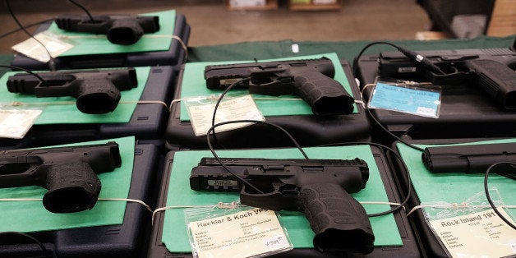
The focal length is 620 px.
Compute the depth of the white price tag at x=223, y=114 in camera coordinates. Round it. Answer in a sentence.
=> The white price tag at x=223, y=114 lies at roughly 80cm from the camera.
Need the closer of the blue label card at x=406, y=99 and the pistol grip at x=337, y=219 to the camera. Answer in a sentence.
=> Of the blue label card at x=406, y=99 and the pistol grip at x=337, y=219, nearest the camera position is the pistol grip.
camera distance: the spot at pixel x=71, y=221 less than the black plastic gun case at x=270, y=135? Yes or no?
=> yes
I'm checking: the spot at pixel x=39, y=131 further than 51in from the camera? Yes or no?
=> no
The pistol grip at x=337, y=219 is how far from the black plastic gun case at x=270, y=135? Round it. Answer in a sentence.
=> The real-world distance between the black plastic gun case at x=270, y=135 and the pistol grip at x=337, y=219 is approximately 20cm.
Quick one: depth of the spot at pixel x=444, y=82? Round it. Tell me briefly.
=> The depth of the spot at pixel x=444, y=82 is 84cm.
